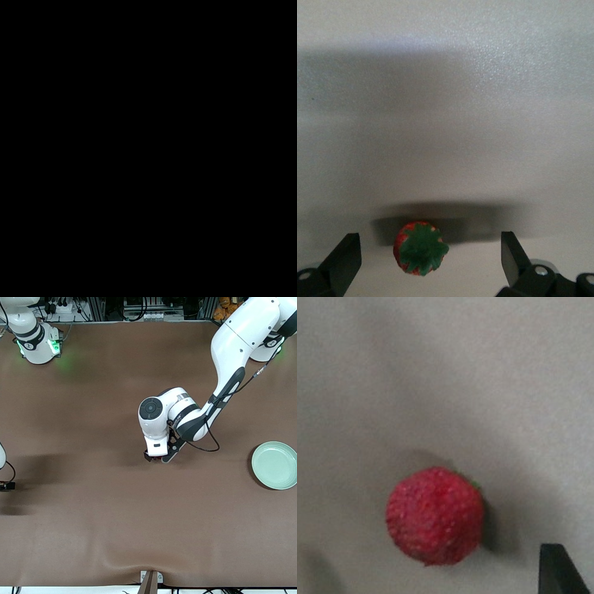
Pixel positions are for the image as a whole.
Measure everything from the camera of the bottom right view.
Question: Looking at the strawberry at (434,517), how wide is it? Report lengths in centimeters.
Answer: around 3.3 cm

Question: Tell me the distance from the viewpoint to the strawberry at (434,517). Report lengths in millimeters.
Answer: around 141 mm

